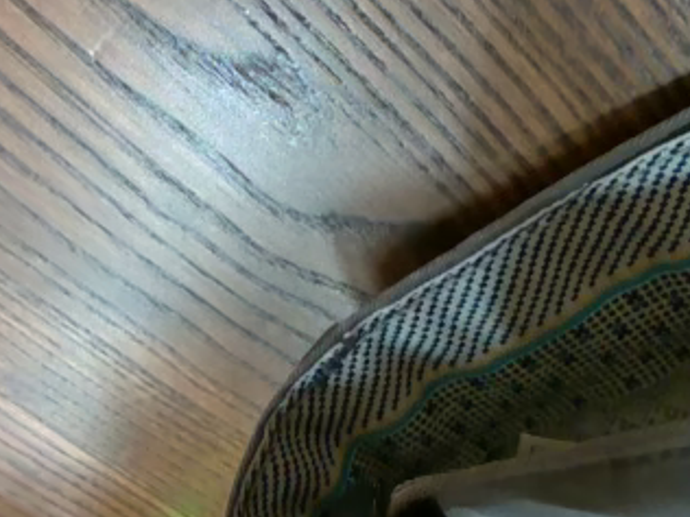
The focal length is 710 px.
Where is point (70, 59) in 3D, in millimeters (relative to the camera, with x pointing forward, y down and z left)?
(118, -32, 44)

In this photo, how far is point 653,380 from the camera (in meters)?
0.117

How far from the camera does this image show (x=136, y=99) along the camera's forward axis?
119mm

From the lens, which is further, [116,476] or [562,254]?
[116,476]

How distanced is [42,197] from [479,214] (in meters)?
0.082

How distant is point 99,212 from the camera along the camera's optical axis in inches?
5.35

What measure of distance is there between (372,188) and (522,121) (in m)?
0.027

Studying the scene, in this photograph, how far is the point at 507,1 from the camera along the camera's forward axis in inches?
3.78

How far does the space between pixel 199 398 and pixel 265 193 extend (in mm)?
60

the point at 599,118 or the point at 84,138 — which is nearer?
the point at 599,118

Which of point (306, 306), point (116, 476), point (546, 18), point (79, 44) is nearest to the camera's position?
point (546, 18)

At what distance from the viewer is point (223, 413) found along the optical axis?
0.533 ft

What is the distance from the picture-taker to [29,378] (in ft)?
0.563

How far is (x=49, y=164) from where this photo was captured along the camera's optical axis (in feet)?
0.433

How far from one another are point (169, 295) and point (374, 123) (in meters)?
0.059

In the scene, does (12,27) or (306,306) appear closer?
(12,27)

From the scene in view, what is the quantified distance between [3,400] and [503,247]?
0.442 feet

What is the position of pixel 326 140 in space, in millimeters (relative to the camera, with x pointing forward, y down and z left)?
(115, -19, 3)

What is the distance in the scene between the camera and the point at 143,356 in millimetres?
157

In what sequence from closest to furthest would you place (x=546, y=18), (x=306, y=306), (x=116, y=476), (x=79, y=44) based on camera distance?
(x=546, y=18), (x=79, y=44), (x=306, y=306), (x=116, y=476)

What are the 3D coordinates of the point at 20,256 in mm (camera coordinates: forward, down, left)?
(148, 0, 65)

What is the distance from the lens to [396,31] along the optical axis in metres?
0.102

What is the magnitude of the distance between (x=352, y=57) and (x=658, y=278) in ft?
0.191
